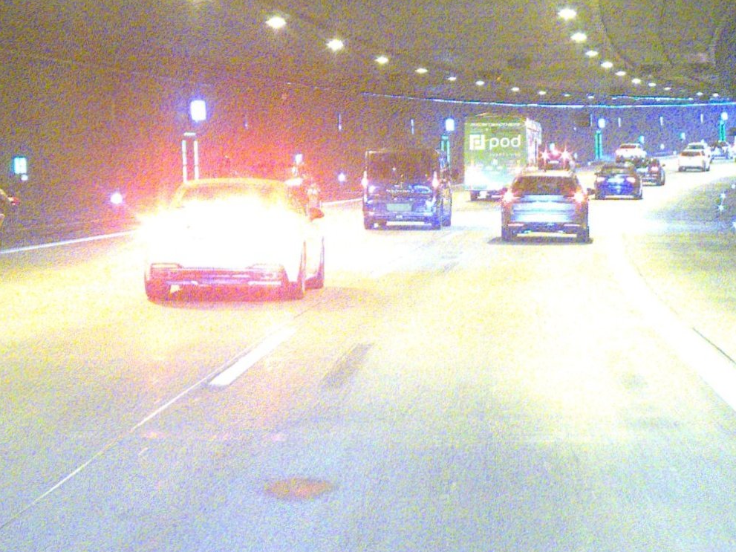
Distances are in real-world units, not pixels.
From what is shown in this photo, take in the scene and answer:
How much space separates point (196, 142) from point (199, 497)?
59452 mm

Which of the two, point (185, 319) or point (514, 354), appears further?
point (185, 319)

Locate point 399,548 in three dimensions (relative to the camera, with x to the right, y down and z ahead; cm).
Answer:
(13, 109, 1032)

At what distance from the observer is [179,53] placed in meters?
69.0

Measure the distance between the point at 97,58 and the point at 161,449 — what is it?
4515 cm

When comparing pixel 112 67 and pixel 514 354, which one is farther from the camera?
pixel 112 67

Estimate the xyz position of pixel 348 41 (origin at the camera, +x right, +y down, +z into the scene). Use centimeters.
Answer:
(-53, -622, 6789)

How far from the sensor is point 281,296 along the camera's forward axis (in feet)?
98.0

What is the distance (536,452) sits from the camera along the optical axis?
1372 centimetres

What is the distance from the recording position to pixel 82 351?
68.4 feet

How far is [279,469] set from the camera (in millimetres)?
12901

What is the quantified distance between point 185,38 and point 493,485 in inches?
2127

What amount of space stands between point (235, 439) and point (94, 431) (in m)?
0.87

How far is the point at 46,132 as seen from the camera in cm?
5380

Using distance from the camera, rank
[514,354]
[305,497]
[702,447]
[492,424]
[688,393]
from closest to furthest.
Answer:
[305,497] < [702,447] < [492,424] < [688,393] < [514,354]

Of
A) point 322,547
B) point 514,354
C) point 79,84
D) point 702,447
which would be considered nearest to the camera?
point 322,547

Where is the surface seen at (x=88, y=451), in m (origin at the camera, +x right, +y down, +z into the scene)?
(-1.48, 0.92, 13.59)

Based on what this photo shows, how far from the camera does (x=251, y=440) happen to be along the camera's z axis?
1425cm

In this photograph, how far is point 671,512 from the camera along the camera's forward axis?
11.2 m

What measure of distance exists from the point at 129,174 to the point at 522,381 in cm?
4469

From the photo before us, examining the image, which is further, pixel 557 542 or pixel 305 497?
pixel 305 497

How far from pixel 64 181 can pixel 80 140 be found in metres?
1.85

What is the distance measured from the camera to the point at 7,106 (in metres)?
50.6
